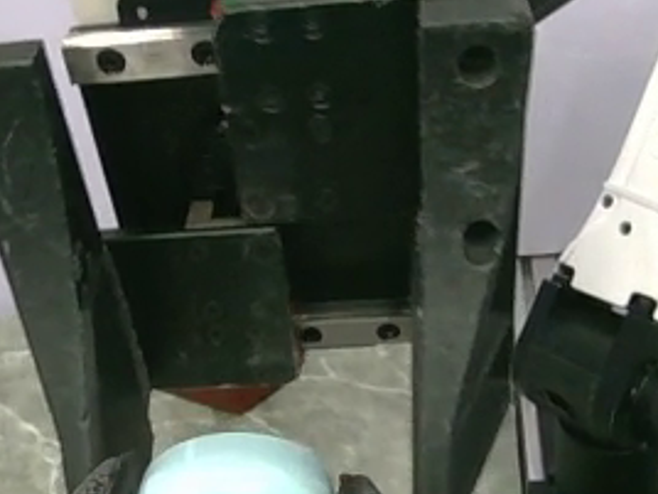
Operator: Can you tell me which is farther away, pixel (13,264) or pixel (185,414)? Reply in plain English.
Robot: Pixel (185,414) is farther.
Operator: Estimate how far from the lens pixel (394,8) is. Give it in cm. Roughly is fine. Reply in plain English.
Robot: The depth is 19 centimetres.
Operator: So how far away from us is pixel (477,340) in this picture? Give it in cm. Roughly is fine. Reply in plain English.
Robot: Close to 19 centimetres.
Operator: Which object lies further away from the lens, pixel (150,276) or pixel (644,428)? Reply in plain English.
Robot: Pixel (644,428) is the farther one.
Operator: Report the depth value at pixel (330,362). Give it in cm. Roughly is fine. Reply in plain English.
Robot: Roughly 74 centimetres from the viewpoint.
